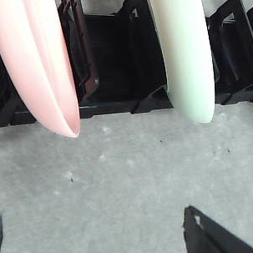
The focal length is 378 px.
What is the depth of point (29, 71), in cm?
22.4
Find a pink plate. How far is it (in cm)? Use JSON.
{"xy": [25, 28], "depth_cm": 21.5}
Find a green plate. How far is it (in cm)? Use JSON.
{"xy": [175, 20], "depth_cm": 28.8}
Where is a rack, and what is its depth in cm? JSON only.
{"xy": [113, 70], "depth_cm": 41.8}
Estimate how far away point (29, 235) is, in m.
0.339
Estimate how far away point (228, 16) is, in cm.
47.3
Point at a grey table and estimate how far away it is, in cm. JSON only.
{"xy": [96, 179], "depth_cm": 38.3}
